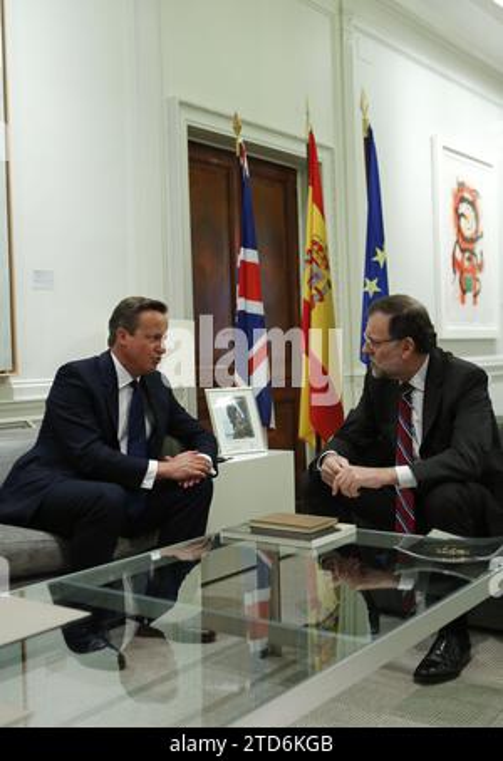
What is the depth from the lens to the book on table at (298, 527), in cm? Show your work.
Opposite edges: (249, 522), (336, 529)
True span parallel to the image plane ≈ 24.1 cm
Span in pixels = √((336 − 249)² + (529 − 522)²) = 87 px
Focal length ≈ 780 px
Depth = focal length × true span / span in pixels = 780 × 24.1 / 87 = 216.1 cm
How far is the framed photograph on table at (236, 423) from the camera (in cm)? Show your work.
Opposite edges: (229, 387), (243, 455)
True span parallel to the image plane ≈ 31.5 cm
Span in pixels = √((243 − 229)² + (455 − 387)²) = 69 px
Depth = focal length × true span / span in pixels = 780 × 31.5 / 69 = 356.1 cm
